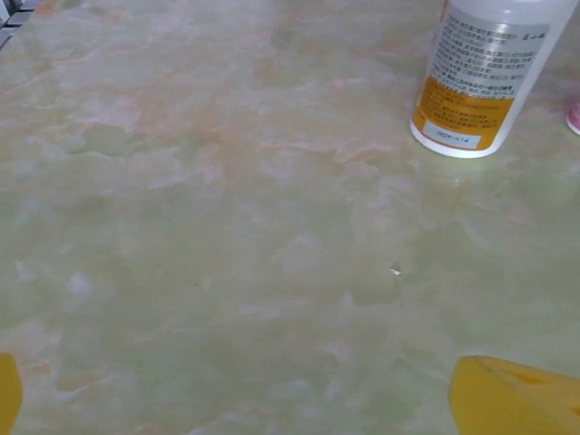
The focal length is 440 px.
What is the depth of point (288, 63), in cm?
29.8
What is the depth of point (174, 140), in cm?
25.3
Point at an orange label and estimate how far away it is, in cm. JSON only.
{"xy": [494, 49], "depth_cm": 18.4}
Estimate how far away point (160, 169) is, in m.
0.238
